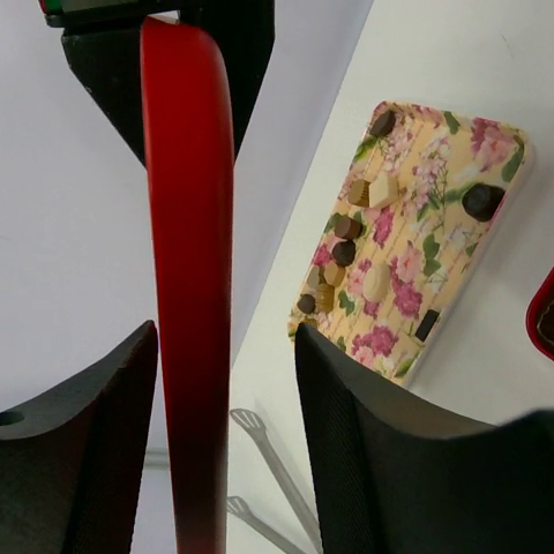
Operator: Depth of the flowered tray @ (x=439, y=152) from the viewer? Measure in cm. Answer in a sentence.
Robot: The picture puts the flowered tray @ (x=439, y=152) at a depth of 39.8 cm.
Operator: is the chocolate @ (x=483, y=199) thinner than 1 cm across
Reply YES or NO.
Robot: NO
